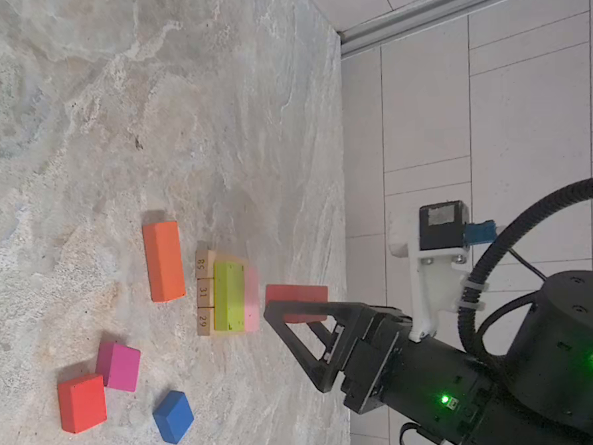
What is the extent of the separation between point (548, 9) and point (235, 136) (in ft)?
1.774

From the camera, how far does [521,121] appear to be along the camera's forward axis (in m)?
0.829

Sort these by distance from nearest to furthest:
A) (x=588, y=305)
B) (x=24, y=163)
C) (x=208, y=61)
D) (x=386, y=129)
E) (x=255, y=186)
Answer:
(x=24, y=163) → (x=588, y=305) → (x=208, y=61) → (x=255, y=186) → (x=386, y=129)

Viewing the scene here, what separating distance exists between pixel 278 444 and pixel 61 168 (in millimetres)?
413

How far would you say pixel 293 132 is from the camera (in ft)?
2.152

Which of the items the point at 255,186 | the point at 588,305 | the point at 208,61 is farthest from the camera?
the point at 255,186

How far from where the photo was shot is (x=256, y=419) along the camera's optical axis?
492 millimetres

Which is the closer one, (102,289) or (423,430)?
(102,289)

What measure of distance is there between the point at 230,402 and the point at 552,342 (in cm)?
27.8

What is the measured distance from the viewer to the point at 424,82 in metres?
0.882

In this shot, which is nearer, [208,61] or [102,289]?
[102,289]

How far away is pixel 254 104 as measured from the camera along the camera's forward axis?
55.6cm

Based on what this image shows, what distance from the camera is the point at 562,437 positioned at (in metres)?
0.302

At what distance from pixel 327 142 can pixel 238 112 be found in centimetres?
27.7

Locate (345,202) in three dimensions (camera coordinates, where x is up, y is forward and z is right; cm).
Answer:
(2.7, 89.4, 7.6)

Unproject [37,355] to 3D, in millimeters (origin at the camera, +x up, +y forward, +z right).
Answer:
(-76, 241, -159)

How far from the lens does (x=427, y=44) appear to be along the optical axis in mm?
888

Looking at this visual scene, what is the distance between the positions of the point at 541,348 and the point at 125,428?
0.262 metres

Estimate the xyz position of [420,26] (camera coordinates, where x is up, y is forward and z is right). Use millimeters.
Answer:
(285, 887, 175)

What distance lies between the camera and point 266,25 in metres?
0.607

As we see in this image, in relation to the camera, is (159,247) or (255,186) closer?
(159,247)

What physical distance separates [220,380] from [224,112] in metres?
0.261

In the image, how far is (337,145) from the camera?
81.7 centimetres
